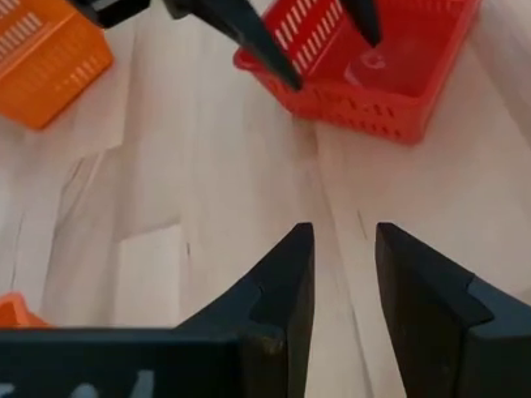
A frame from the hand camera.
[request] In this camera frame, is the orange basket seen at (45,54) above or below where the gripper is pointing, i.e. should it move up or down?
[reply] I'd say up.
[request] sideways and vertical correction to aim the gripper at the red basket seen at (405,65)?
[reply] Go 5.1 centimetres to the right and 2.0 centimetres up.
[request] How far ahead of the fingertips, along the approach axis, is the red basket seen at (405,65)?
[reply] The red basket seen at (405,65) is 18.8 centimetres ahead.
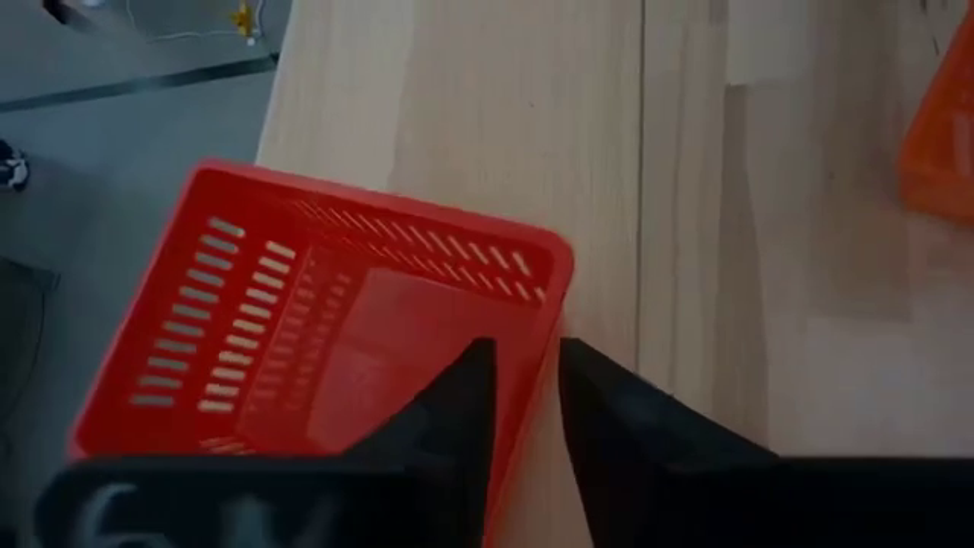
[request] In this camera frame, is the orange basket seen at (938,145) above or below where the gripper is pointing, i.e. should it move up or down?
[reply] I'd say up.
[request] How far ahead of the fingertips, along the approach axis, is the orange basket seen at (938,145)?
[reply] The orange basket seen at (938,145) is 14.2 centimetres ahead.
